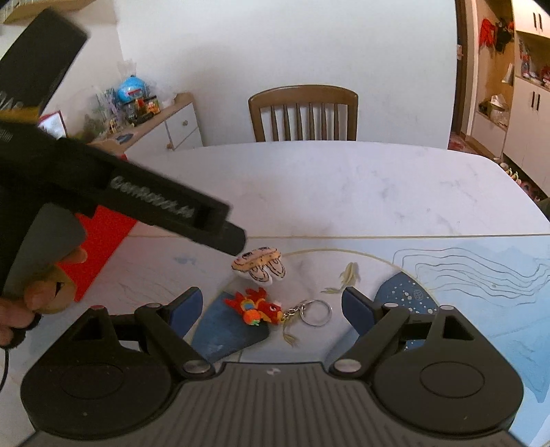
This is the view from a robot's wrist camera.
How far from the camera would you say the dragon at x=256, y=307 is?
23.1 cm or so.

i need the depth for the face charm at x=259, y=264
Roughly 24.9 cm from the viewpoint.

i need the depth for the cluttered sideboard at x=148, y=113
The camera is 87.2 cm from the cluttered sideboard at x=148, y=113.

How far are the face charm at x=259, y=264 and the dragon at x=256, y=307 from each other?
I'd say 4.2 cm.

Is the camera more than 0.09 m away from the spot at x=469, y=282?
Yes

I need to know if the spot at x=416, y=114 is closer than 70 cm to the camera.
No

